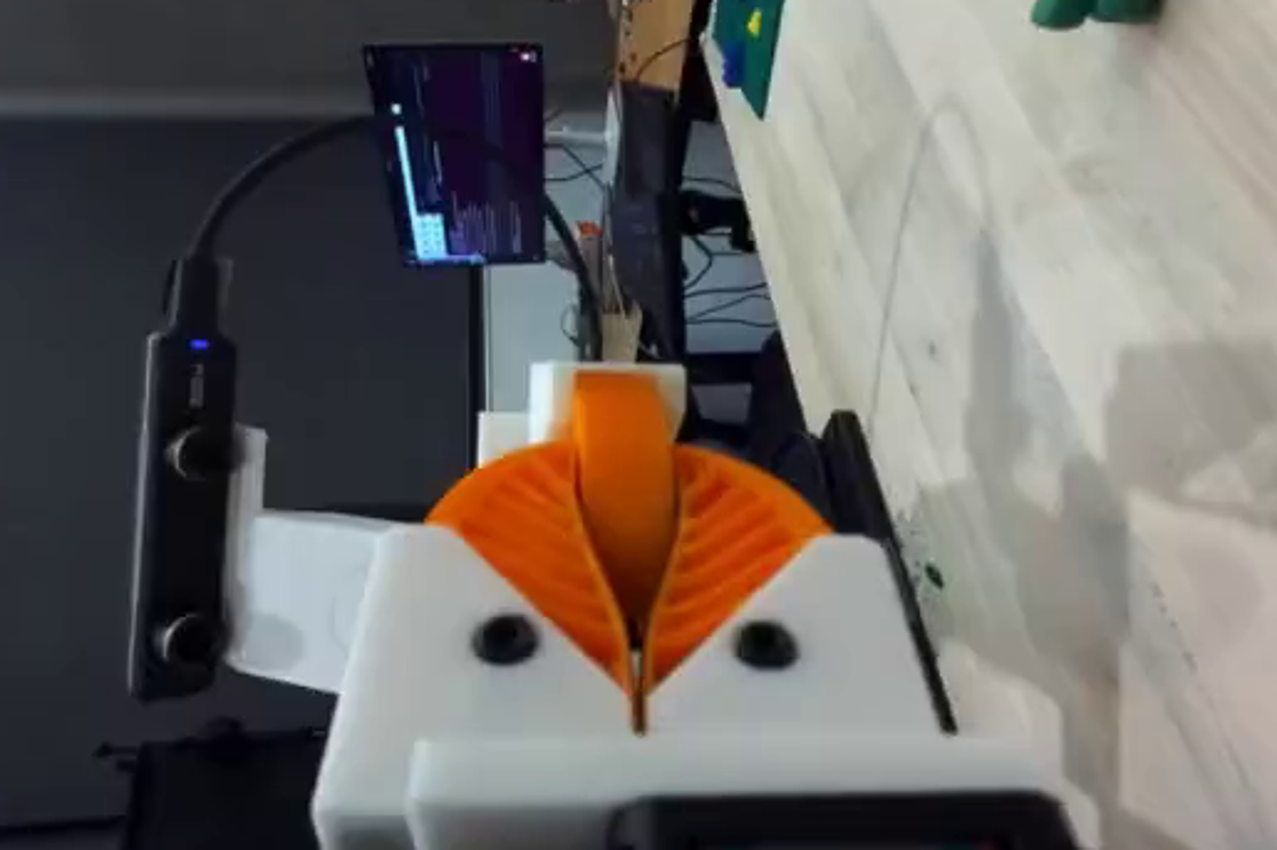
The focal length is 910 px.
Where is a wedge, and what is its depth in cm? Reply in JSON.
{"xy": [623, 434], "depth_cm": 17.8}
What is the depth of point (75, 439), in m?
2.658
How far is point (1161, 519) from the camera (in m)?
0.261
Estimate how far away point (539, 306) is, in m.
2.936
